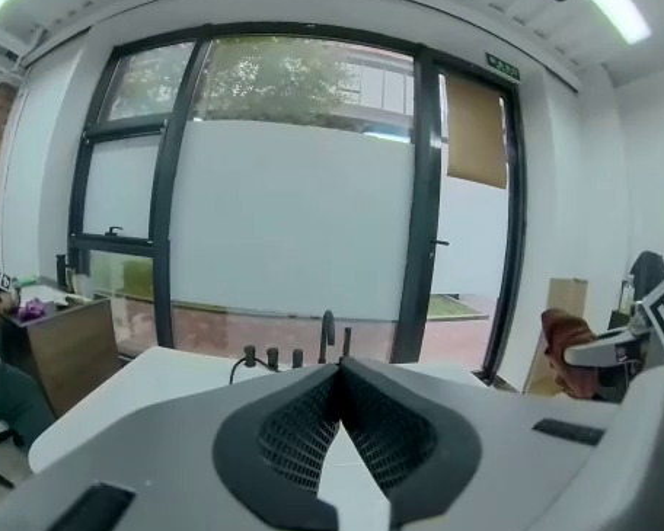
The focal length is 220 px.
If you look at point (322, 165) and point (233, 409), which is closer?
point (233, 409)

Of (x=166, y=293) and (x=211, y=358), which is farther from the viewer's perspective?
(x=166, y=293)

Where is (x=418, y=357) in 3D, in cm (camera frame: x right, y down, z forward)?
(61.0, 65.8, 144.5)

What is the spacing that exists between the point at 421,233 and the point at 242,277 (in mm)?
1141

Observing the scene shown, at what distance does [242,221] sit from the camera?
122.4 centimetres

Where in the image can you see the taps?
[299, 348]

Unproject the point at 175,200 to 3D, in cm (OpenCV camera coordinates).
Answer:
(-95.7, -38.9, 114.9)

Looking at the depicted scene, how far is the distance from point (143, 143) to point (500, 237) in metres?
2.649

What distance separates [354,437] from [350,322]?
4.394 ft

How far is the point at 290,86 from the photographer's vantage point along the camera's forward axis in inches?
44.87

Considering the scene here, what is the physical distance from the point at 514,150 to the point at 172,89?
266.2cm

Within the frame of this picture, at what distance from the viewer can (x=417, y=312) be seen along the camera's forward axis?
1.397 meters

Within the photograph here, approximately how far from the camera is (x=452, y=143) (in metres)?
1.310

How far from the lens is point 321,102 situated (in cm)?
118.0

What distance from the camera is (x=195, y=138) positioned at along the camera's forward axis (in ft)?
3.654

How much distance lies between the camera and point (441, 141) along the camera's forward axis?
1291 mm

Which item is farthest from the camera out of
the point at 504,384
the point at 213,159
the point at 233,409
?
the point at 504,384

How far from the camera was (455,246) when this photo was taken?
1.421m
